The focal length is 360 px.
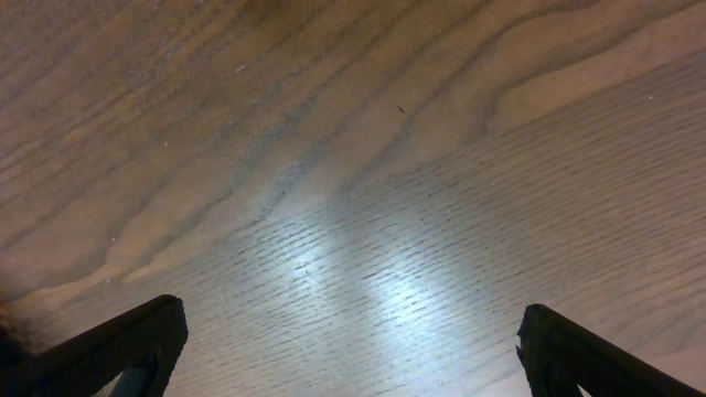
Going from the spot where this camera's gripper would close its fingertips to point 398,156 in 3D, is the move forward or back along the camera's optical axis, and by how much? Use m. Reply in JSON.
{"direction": "forward", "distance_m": 0.083}

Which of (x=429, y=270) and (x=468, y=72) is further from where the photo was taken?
(x=429, y=270)

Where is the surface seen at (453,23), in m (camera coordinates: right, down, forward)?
(0.045, -0.075, 0.154)

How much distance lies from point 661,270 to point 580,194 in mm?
72

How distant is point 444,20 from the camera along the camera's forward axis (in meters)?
0.154

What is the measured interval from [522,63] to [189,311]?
0.229 metres

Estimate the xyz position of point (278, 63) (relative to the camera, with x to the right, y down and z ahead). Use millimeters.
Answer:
(-32, -61, 163)

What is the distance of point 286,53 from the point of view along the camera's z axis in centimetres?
16.1

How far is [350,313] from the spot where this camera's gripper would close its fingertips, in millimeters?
129

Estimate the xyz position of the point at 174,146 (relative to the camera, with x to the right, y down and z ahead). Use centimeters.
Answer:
(-8.8, -2.6, 18.0)

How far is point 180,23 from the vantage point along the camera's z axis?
0.517ft

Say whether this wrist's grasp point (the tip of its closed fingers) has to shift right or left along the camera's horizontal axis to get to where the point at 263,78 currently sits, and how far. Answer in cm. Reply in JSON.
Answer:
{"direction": "left", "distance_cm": 4.0}

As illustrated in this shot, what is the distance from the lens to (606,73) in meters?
0.160

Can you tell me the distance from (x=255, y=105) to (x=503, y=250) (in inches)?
5.98

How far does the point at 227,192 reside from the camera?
189 millimetres

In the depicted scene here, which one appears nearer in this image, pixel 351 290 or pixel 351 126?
pixel 351 126

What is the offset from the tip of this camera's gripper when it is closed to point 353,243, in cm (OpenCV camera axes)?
(0.2, -0.9, 10.4)

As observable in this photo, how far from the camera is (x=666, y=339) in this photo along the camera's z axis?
0.712ft

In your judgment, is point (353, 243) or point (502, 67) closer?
point (502, 67)

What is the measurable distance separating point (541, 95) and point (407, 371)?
7.23 inches

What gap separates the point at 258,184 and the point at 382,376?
153 millimetres

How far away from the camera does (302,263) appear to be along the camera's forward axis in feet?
0.672

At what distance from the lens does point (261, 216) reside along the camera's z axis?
0.637ft

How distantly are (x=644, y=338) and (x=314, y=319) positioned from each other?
0.666 ft

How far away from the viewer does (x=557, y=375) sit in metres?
0.082
